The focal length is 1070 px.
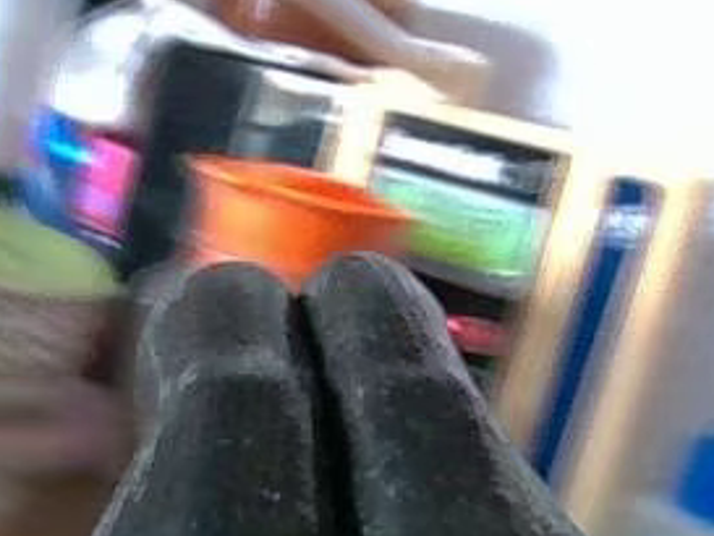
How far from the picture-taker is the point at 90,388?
1.175ft

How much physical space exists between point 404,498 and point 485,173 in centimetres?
34.6

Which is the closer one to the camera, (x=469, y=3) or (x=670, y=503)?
(x=670, y=503)

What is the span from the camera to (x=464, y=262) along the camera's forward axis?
405 millimetres

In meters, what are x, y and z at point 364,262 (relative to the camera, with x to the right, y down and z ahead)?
(0.000, -0.001, 0.097)

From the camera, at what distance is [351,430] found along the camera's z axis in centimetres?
7.1

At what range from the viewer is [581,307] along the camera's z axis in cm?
39.1

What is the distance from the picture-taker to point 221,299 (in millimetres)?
91

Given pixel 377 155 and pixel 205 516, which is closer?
pixel 205 516

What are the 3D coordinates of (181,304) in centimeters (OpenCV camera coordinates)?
(-1.6, 0.3, 9.3)

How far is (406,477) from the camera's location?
6.5 centimetres

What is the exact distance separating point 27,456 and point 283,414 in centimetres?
30.0

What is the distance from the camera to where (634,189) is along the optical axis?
1.261ft

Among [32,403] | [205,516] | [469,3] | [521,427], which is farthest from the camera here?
[469,3]

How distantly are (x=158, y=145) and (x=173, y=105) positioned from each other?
20 millimetres

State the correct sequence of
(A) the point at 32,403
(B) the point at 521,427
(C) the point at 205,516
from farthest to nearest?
(B) the point at 521,427 → (A) the point at 32,403 → (C) the point at 205,516

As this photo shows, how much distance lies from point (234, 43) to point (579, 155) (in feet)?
0.553

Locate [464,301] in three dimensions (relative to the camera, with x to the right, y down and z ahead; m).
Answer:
(0.039, 0.013, 0.405)

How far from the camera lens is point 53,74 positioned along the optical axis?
1.706 feet

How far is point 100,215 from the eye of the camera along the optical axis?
53.0 centimetres

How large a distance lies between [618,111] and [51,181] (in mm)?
303
